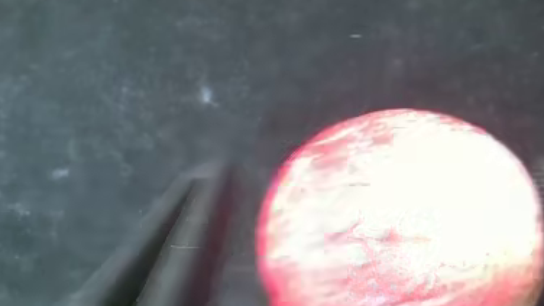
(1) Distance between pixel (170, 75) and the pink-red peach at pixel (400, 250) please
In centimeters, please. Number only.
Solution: 9.9
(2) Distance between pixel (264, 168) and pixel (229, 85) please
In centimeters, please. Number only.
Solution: 2.8
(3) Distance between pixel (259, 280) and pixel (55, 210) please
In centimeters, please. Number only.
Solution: 7.0
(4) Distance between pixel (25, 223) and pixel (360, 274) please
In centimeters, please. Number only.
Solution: 12.2
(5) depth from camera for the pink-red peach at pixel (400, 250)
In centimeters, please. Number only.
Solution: 9.0
